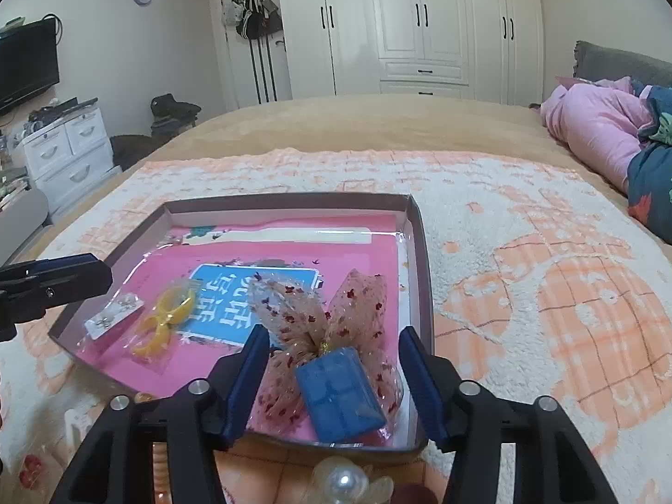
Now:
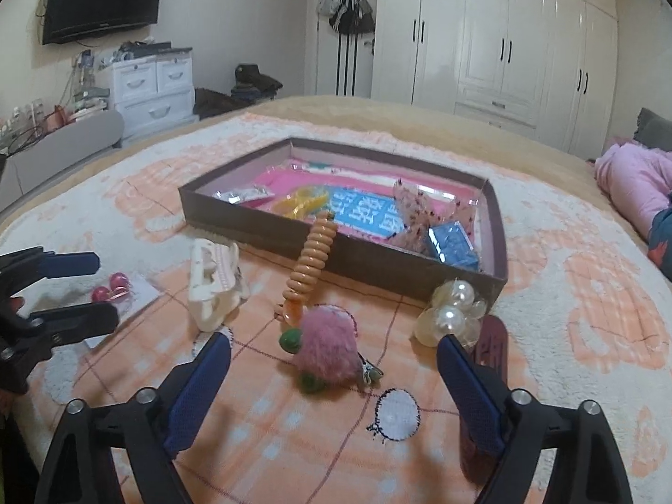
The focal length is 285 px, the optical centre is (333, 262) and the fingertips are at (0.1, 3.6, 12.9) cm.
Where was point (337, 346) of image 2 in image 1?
out of view
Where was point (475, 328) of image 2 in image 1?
out of view
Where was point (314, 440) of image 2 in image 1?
out of view
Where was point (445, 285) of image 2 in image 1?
[324, 478]
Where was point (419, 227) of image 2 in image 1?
[294, 348]
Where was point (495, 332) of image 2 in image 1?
out of view
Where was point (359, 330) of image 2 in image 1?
out of view
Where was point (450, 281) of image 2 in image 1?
[329, 472]
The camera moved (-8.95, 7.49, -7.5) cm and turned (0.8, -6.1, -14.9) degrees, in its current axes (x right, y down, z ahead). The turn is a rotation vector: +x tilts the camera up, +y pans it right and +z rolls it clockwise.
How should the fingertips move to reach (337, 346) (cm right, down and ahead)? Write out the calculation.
Match in image 1: out of view, so can't triangulate
Depth ≈ 13.3 cm
Right of the camera ≈ 0.2 cm
Down from the camera ≈ 4.1 cm
Offset = (right, down, depth) − fingertips = (0.2, 4.1, 13.3) − (0.1, 3.6, 12.9) = (0.1, 0.5, 0.4) cm
Between the fingers? yes
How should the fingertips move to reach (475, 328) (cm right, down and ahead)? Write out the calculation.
Match in image 1: out of view, so can't triangulate
Depth ≈ 15.5 cm
Right of the camera ≈ 8.7 cm
Down from the camera ≈ 4.0 cm
Offset = (right, down, depth) − fingertips = (8.7, 4.0, 15.5) − (0.1, 3.6, 12.9) = (8.6, 0.4, 2.6) cm
Between the fingers? no
